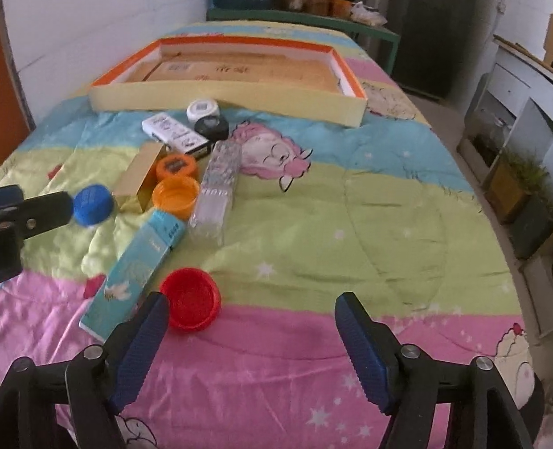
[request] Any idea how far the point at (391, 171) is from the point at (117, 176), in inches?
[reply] 8.9 in
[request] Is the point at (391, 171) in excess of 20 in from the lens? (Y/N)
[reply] N
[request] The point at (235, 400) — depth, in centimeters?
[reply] 10.3 cm
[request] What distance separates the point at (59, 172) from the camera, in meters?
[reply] 0.180 m
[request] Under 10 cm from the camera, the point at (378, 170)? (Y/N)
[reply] N
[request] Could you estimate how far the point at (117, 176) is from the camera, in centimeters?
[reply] 18.4 cm
